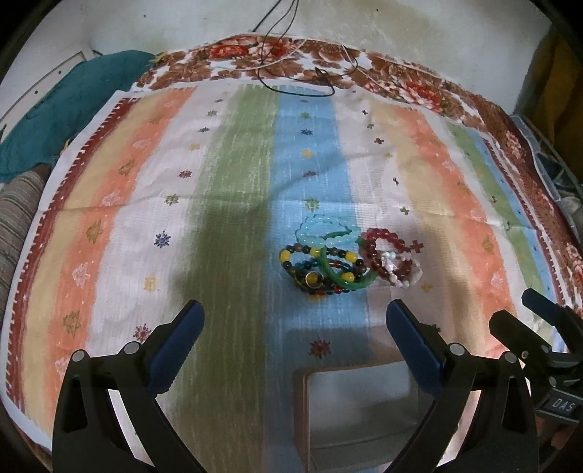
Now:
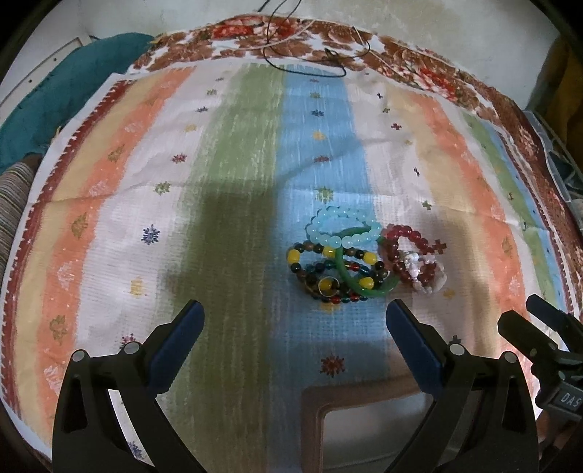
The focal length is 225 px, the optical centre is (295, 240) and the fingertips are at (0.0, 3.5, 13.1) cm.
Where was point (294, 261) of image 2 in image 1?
[286, 259]
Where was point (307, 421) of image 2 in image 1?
[298, 400]
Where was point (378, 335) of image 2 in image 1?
[360, 322]
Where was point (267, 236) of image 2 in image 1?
[263, 239]
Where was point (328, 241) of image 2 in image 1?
[313, 242]
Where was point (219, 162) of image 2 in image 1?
[221, 178]
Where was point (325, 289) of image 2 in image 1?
[311, 282]
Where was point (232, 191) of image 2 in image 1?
[232, 202]
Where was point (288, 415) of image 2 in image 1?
[281, 393]
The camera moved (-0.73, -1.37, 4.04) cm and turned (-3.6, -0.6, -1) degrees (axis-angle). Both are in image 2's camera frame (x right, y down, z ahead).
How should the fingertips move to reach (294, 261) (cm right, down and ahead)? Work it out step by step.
Match in image 1: (286, 259)
Lens distortion: small
Without the rotation = (286, 259) rotated by (3.6, 0.6, 1) degrees = (288, 245)
Parallax in y = 245 - 261 = -16 px
Pixels from centre = 245 - 240 = 5 px
Depth = (focal length * move down - pixels from centre * move ahead) / parallax = (225 * (-1.37) - 5 * 4.04) / (-16) = (-308.25 - 20.2) / (-16) = -328.45 / (-16) = 20.5 cm
Right of the camera = (x - centre x) * depth / focal length = (294 - 295) * 20.5 / 225 = -0.1 cm
Down from the camera = (y - centre y) * depth / focal length = (261 - 240) * 20.5 / 225 = 1.9 cm
Offset = (right, down, depth) - fingertips = (-0.1, 1.9, 20.5) - (0.0, 3.5, 13.1) = (-0.1, -1.6, 7.4) cm
Between the fingers? no
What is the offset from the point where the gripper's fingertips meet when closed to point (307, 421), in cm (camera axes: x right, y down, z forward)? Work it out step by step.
Match in image 1: (298, 400)
Lens distortion: too large to triangulate
Depth by eye ~ 14.3 cm
Right of the camera ~ 1.0 cm
Down from the camera ~ 15.3 cm
Offset = (right, down, depth) - fingertips = (1.0, 15.3, 14.3) - (0.0, 3.5, 13.1) = (1.0, 11.8, 1.2) cm
Between the fingers? no
